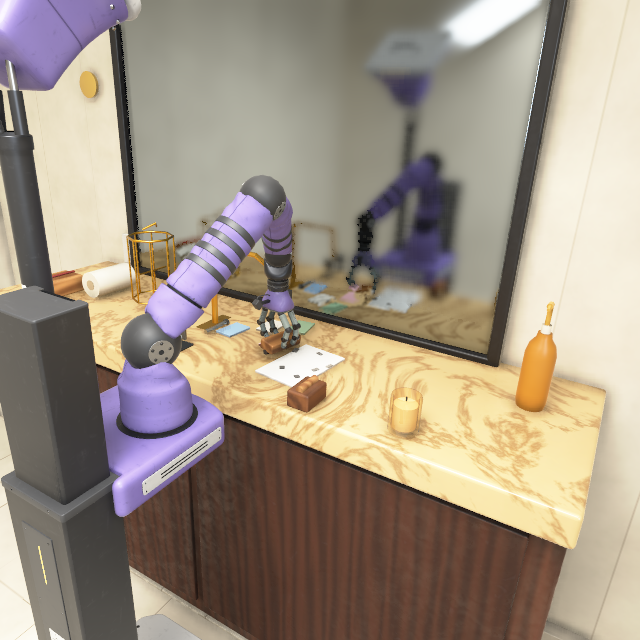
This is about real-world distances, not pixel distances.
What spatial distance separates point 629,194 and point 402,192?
0.556 metres

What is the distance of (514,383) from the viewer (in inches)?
55.85

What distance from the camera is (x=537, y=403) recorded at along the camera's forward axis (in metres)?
1.275

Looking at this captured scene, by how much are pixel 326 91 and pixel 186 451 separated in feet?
3.484

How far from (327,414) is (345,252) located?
59.9 centimetres

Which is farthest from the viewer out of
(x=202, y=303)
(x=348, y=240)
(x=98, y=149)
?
(x=98, y=149)

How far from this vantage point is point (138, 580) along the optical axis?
1898 mm

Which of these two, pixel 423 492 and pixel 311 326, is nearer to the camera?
pixel 423 492

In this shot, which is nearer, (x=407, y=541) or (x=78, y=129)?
(x=407, y=541)

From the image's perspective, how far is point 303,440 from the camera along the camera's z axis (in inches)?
49.12

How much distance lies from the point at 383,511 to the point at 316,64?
120.8 centimetres

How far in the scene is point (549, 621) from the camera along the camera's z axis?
1.717 metres

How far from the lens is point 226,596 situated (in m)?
1.661

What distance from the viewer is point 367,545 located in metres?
1.286

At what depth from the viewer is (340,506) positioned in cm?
129.2

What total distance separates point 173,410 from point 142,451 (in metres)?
0.096

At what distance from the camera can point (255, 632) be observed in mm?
1641

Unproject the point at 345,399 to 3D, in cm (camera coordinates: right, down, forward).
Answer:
(6.2, 19.4, 130.5)

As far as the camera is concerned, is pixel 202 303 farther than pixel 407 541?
No

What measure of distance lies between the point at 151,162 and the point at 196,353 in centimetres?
84.8

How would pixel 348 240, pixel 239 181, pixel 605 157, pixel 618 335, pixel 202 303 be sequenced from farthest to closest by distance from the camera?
pixel 239 181
pixel 348 240
pixel 618 335
pixel 605 157
pixel 202 303

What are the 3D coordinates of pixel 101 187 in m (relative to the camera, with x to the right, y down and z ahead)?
(-0.884, -0.536, 2.164)

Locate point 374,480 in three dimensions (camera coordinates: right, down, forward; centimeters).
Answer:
(12.4, 36.4, 121.2)
